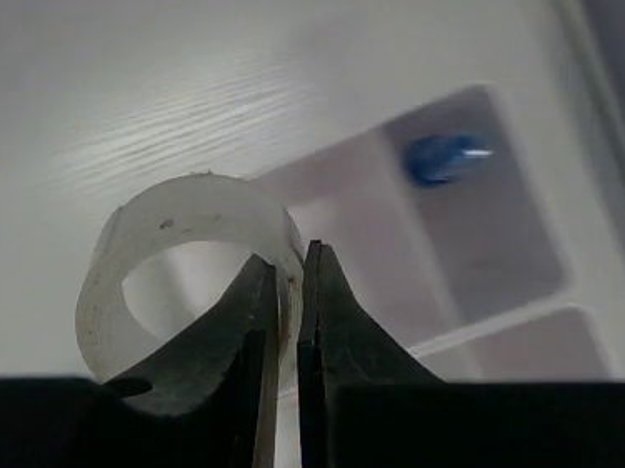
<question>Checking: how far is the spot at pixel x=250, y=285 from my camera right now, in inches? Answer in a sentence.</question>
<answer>The distance between the lens and the spot at pixel x=250, y=285 is 4.6 in.</answer>
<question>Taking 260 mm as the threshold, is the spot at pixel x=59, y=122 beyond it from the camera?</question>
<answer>Yes</answer>
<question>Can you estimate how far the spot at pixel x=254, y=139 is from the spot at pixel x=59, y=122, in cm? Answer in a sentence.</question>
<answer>The distance from the spot at pixel x=59, y=122 to the spot at pixel x=254, y=139 is 10.6 cm.</answer>
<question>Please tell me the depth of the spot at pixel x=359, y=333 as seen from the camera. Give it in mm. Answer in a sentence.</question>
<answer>The spot at pixel x=359, y=333 is at a depth of 95 mm.</answer>
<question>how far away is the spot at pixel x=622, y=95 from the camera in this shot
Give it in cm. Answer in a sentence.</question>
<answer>The camera is separated from the spot at pixel x=622, y=95 by 44.8 cm.</answer>
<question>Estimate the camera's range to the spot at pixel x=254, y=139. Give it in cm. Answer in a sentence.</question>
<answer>The range from the camera to the spot at pixel x=254, y=139 is 37.5 cm.</answer>
